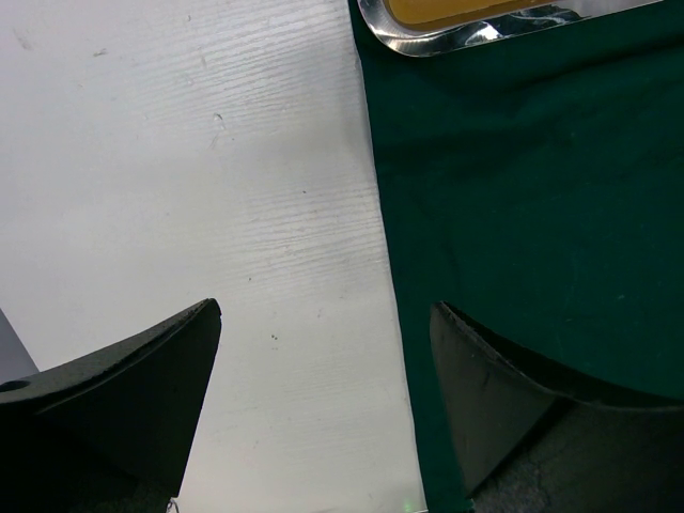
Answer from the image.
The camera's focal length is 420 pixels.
[request] Quick check: how far is the surface at x=490, y=398 from the surface at x=214, y=174? Tell me briefly.
[reply] Around 22.8 cm.
[request] What is the distance between the camera and the surface at x=490, y=398? Tell me briefly.
[reply] Approximately 9.0 cm.
[request] Estimate depth: the surface at x=206, y=31. Answer in a sentence.
[reply] I'd say 23.6 cm.
[request] distance from camera to the surface at x=388, y=393? Tell me briefly.
[reply] Maybe 34.7 cm.
